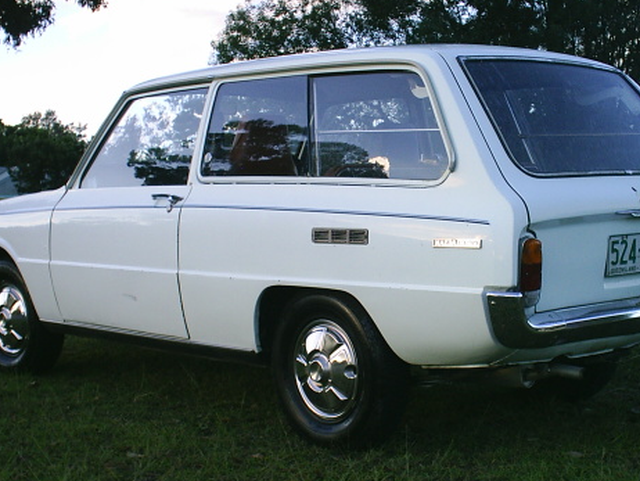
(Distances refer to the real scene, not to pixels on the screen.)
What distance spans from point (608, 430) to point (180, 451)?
2.10 meters

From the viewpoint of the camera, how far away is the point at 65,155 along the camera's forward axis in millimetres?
67831

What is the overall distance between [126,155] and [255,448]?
2.07m

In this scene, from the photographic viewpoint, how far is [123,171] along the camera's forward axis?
6058 mm

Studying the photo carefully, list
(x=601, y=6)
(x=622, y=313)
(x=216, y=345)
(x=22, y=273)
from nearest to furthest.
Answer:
1. (x=622, y=313)
2. (x=216, y=345)
3. (x=22, y=273)
4. (x=601, y=6)

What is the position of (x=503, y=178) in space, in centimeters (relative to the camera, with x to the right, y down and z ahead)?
(76, -26, 421)

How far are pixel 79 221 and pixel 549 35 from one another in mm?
18460

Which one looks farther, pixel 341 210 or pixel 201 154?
pixel 201 154

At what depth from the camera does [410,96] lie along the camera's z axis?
470 centimetres

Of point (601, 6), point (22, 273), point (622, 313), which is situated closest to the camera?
point (622, 313)

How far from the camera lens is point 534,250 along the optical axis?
4.07 metres

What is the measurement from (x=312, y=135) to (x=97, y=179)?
5.80 ft

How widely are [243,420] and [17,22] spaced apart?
11374 mm

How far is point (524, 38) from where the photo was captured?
23540 millimetres

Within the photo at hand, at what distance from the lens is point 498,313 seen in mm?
4031

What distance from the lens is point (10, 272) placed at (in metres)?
6.72

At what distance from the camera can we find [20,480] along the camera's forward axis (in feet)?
14.6

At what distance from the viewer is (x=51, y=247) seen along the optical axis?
625 cm

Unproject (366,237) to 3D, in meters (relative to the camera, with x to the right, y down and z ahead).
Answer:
(0.20, -0.01, 4.47)

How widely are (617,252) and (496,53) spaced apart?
115cm

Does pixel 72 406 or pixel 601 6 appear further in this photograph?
pixel 601 6

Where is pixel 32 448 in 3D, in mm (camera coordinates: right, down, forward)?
(-1376, 996, 4975)

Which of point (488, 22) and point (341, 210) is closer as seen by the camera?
point (341, 210)
